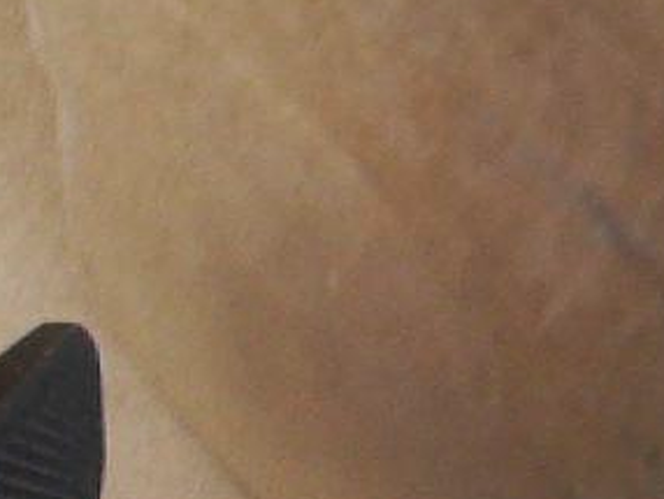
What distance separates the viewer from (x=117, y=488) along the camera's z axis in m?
0.250

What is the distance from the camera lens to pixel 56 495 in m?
0.113

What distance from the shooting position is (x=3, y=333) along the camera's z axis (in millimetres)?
252

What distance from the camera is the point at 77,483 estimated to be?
119 mm
